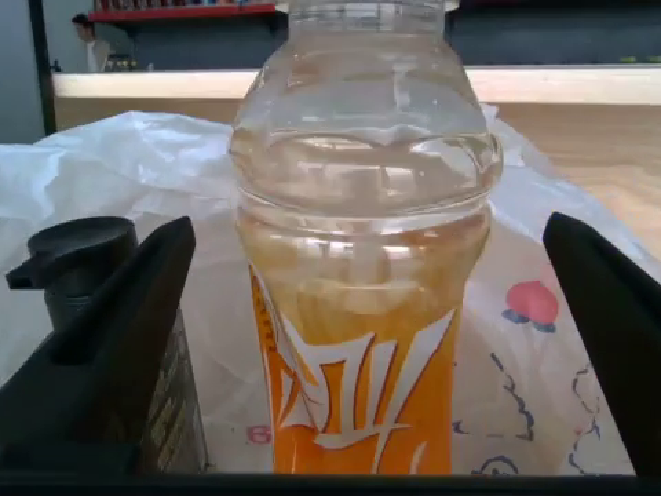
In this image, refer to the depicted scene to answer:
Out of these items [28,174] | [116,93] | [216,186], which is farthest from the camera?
[116,93]

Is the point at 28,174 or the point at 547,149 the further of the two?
the point at 547,149

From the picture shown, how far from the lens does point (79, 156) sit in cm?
23.1

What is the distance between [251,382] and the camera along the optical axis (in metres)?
0.298

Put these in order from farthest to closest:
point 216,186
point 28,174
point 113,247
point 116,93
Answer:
point 116,93, point 216,186, point 28,174, point 113,247

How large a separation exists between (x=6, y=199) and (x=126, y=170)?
5.6 centimetres

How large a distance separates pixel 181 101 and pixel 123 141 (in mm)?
163

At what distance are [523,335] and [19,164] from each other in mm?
278

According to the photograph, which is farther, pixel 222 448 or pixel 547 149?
pixel 547 149

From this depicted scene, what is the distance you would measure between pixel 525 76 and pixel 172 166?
0.214 m

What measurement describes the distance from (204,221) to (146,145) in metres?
0.053

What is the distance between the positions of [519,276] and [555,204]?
0.043 meters

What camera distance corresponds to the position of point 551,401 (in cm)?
22.6

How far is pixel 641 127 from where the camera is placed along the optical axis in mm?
365

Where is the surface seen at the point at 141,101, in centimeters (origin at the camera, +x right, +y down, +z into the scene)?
(-16.6, -12.9, 39.7)

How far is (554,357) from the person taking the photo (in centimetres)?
24.1

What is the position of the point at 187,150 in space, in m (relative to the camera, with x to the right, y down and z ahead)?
(-0.081, -0.055, 0.257)

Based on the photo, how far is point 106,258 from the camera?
157 millimetres

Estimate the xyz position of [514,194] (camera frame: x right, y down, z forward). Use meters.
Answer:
(0.092, -0.027, 0.225)

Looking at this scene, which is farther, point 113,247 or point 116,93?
point 116,93

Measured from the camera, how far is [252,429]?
0.870ft

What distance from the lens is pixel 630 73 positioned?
0.802 feet

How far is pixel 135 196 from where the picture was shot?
253 millimetres
